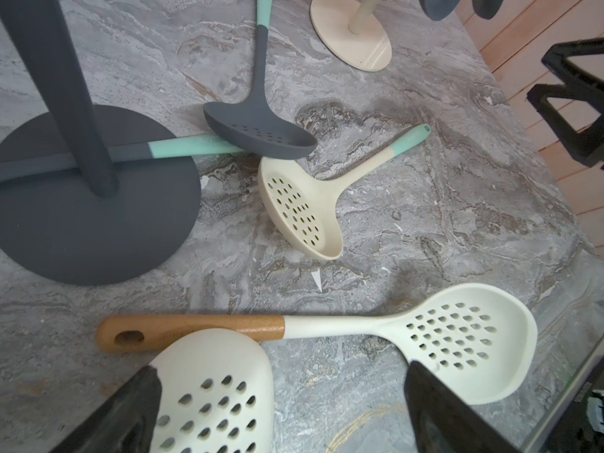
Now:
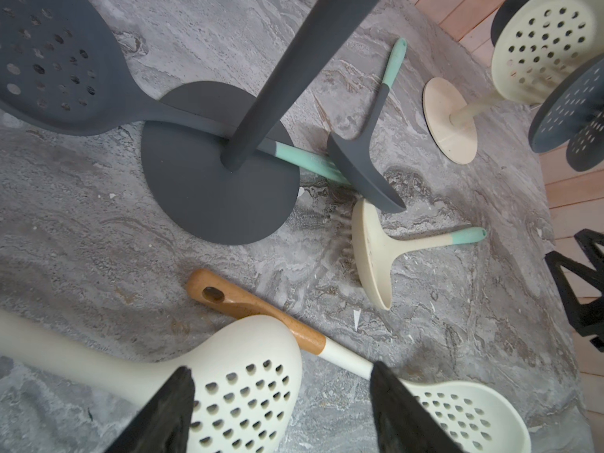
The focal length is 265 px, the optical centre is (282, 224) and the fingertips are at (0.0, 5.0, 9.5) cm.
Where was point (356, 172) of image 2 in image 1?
[240, 135]
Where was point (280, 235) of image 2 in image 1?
[197, 236]
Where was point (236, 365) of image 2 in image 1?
[165, 405]
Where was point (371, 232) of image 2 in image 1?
[300, 185]
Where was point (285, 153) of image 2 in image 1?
[164, 149]
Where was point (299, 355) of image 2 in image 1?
[259, 349]
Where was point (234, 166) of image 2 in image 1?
[109, 190]
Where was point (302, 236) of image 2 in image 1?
[223, 226]
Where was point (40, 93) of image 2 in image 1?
out of view
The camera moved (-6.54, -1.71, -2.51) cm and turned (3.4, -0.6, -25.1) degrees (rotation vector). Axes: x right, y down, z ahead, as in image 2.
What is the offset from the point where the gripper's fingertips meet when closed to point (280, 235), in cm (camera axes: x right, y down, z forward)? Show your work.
In image 1: (197, 236)
Lens distortion: small
Without the rotation = (197, 236) rotated by (-3.4, 0.6, 25.1) degrees = (199, 215)
Disparity in x = 199 - 280 = -81 px
Pixels from centre = 199 - 282 = -83 px
Depth = (focal length * move right - pixels from centre * move ahead) / disparity = (265 * (-6.54) - (-83) * (-2.51)) / (-81) = (-1733.1 - 208.33) / (-81) = -1941.43 / (-81) = 24.0 cm
Right of the camera = (x - centre x) * depth / focal length = (280 - 282) * 24.0 / 265 = -0.2 cm
Down from the camera = (y - centre y) * depth / focal length = (235 - 224) * 24.0 / 265 = 1.0 cm
Offset = (right, down, depth) - fingertips = (-0.2, 1.0, 24.0) - (0.0, 5.0, 9.5) = (-0.2, -4.0, 14.5) cm
Is that point where the fingertips would close? no
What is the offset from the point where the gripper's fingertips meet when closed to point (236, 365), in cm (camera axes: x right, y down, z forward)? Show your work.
In image 1: (165, 405)
Lens distortion: small
Without the rotation = (165, 405) rotated by (-3.4, 0.6, 25.1) degrees = (93, 358)
Disparity in x = 93 - 236 = -143 px
Pixels from centre = 93 - 282 = -189 px
Depth = (focal length * move right - pixels from centre * move ahead) / disparity = (265 * (-6.54) - (-189) * (-2.51)) / (-143) = (-1733.1 - 474.39) / (-143) = -2207.49 / (-143) = 15.4 cm
Right of the camera ≈ -2.7 cm
Down from the camera ≈ 7.6 cm
Offset = (right, down, depth) - fingertips = (-2.7, 7.6, 15.4) - (0.0, 5.0, 9.5) = (-2.7, 2.6, 5.9) cm
Is that point where the fingertips would close? no
